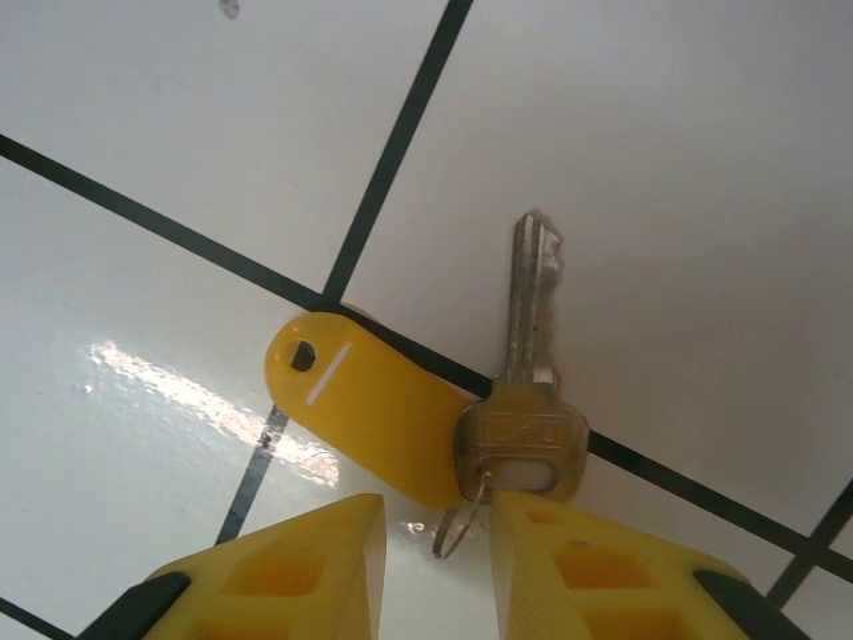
Which object has less sideways clearance from the picture's right border, the keys seen at (523, 400) or the white tiles seen at (693, 147)?
Options: the white tiles | the keys
Answer: the white tiles
Suppose a light puff of air blows the keys seen at (523, 400) slightly toward the camera's right. Do the keys seen at (523, 400) and the oval yellow tag seen at (357, 411) end up closer together or further apart?
Options: closer together | further apart
Answer: further apart
If a cursor that belongs on the oval yellow tag seen at (357, 411) sat on the white tiles seen at (693, 147) instead, which way would it be off, left or right?
Options: left | right
Answer: right
Cropping away the lower part of the picture bit by bit, which of the white tiles seen at (693, 147) or the keys seen at (523, 400) is the last to remain?
Options: the keys | the white tiles
Answer: the white tiles
